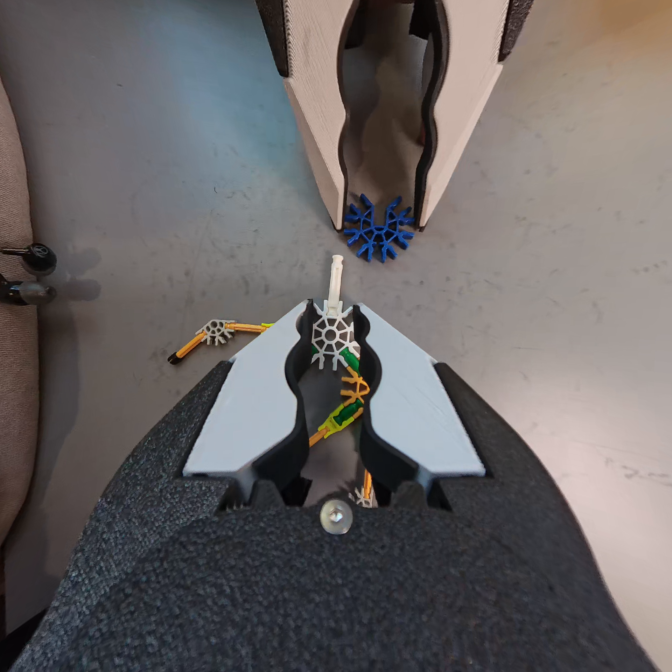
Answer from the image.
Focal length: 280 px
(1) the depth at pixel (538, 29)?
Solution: Roughly 15.1 centimeters.
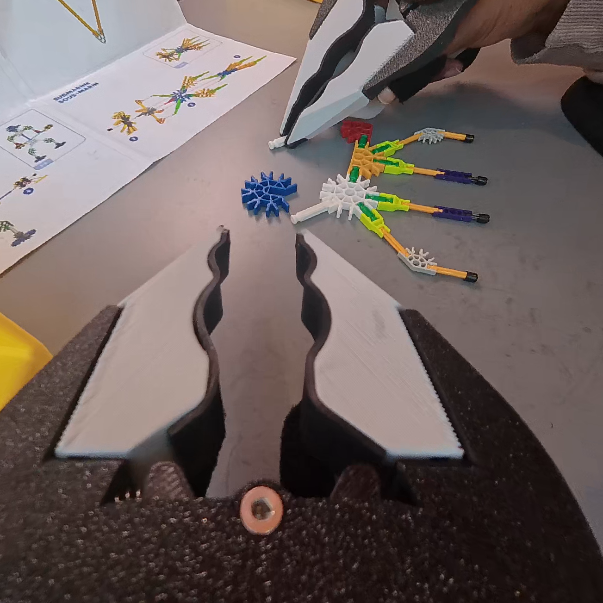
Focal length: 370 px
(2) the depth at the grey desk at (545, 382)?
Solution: Roughly 19.0 centimeters.
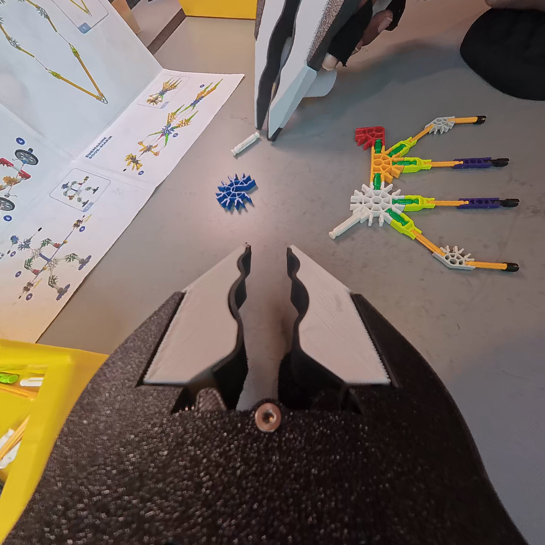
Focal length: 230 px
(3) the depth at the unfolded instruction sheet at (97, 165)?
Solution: Roughly 27.5 centimeters.
